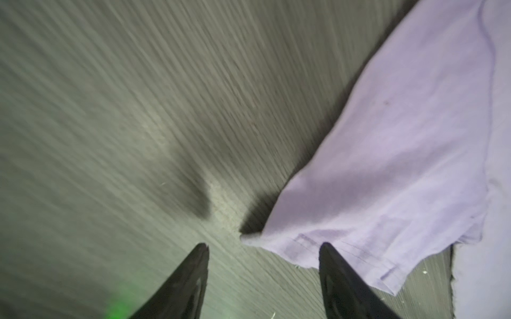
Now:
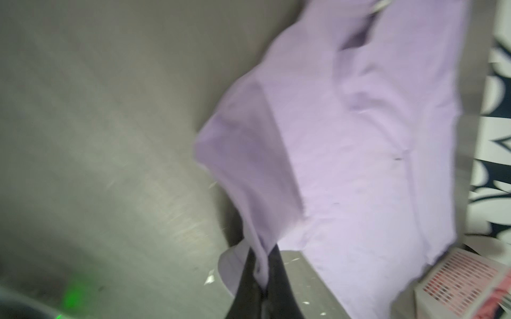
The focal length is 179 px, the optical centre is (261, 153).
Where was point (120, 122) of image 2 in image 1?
[153, 107]
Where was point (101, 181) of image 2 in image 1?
[131, 205]
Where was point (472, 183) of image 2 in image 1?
out of view
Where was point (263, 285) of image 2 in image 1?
on the gripper
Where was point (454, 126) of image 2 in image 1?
out of view
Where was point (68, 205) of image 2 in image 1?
[88, 239]
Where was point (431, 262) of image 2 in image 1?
out of view
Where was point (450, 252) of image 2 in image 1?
out of view
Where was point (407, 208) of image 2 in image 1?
out of view
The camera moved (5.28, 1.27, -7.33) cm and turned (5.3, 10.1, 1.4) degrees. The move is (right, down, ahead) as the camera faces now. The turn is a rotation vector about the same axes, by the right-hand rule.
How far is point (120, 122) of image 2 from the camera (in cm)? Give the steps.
In image 1: (153, 107)
Lens distortion: small
Corrected for the turn = (153, 107) rotated by (-5.3, -10.1, -1.4) degrees = (106, 123)
Shift in x = 106 - 120 = -14 px
Pixels from centre = 106 - 261 = -155 px
Depth = (focal length × move right - pixels from centre × move ahead) / shift = (179 × 5.28 - (-155) × (-7.33)) / (-14) = (945.12 - 1136.15) / (-14) = -191.03 / (-14) = 13.6 cm
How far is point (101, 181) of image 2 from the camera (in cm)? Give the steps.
In image 1: (131, 205)
Lens distortion: small
Corrected for the turn = (131, 205) rotated by (-5.3, -10.1, -1.4) degrees = (70, 239)
Shift in y = 239 - 181 = 58 px
Pixels from centre = 239 - 153 = 86 px
Depth = (focal length × move down - pixels from centre × move ahead) / shift = (179 × 1.27 - 86 × (-7.33)) / 58 = (227.33 - (-630.38)) / 58 = 857.71 / 58 = 14.8 cm
